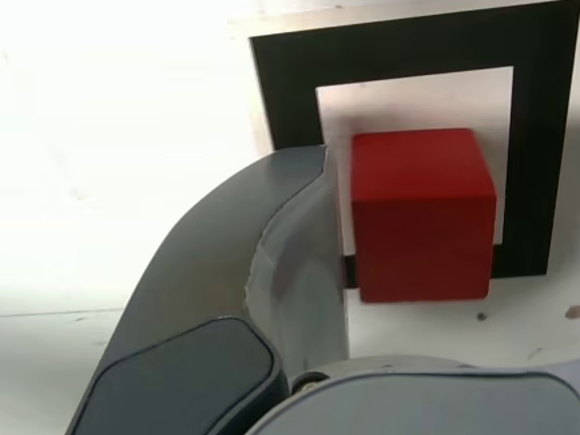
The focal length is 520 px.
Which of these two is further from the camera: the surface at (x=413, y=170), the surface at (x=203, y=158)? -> Looks like the surface at (x=203, y=158).
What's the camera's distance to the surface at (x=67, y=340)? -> Somewhere near 10.0 inches.
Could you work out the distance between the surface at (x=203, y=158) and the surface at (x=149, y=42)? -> The distance is about 1.7 inches.
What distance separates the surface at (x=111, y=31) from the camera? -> 6.4 inches, roughly.
